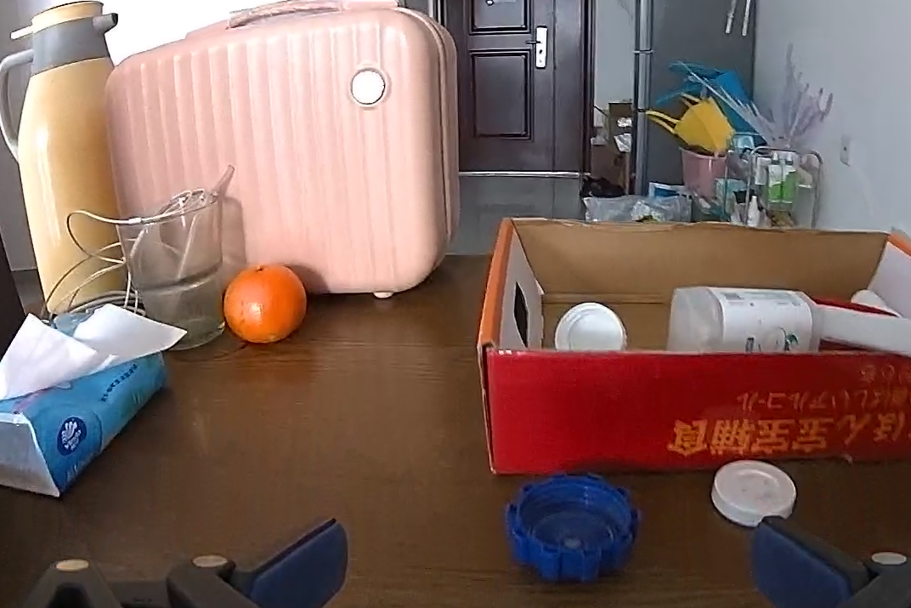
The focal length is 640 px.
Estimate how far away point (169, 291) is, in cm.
41.9
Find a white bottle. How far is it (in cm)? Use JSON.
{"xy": [742, 319], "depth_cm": 34.0}
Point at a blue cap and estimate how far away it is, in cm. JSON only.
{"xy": [572, 527], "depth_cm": 27.4}
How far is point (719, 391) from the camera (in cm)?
29.0
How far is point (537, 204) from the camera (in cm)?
392.5
